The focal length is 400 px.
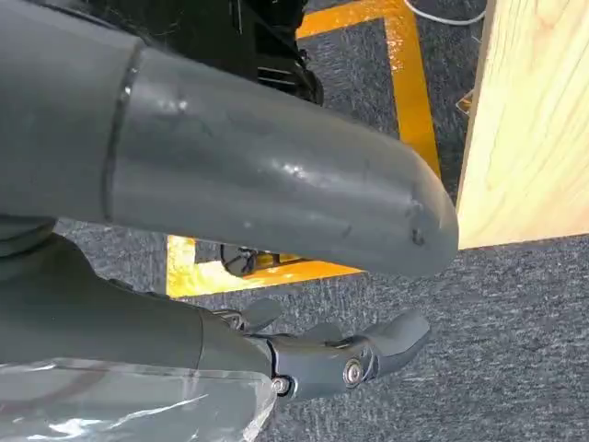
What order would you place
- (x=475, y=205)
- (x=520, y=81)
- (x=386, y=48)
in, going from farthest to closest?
(x=386, y=48), (x=475, y=205), (x=520, y=81)

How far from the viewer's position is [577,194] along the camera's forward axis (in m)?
0.433

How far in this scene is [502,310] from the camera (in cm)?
59.6

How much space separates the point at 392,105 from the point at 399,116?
3.0 cm

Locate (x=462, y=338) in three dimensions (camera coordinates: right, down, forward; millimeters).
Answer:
(264, 184, 603)

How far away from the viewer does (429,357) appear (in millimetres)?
611

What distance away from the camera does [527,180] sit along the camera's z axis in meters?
0.388

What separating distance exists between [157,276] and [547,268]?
27.88 inches

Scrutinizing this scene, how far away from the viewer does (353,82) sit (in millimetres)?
808

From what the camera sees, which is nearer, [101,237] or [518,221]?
[518,221]

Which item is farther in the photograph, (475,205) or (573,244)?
(573,244)

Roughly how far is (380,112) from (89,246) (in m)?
0.679

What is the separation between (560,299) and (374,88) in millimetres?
506

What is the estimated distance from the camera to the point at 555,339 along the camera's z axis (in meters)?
0.561

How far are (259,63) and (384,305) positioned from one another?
18.86 inches

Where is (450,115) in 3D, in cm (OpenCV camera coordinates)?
(29.2, -19.7, 72.5)

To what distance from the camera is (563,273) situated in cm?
58.4

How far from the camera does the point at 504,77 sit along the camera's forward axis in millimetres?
240

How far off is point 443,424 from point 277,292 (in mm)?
342

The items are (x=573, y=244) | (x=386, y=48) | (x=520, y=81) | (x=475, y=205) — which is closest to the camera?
(x=520, y=81)

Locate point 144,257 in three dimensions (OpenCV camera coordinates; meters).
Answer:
(-0.306, 0.075, 0.844)

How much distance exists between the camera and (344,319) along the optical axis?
672 millimetres

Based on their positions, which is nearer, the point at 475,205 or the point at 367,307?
the point at 475,205
